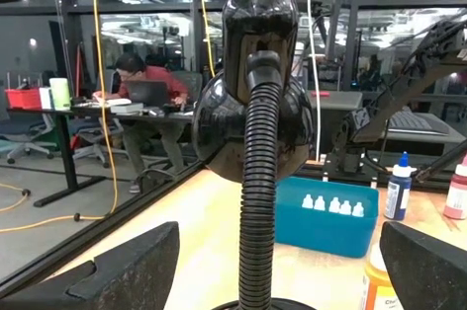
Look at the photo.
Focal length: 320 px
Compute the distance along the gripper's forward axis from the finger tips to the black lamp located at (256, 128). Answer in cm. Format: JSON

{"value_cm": 10.1}

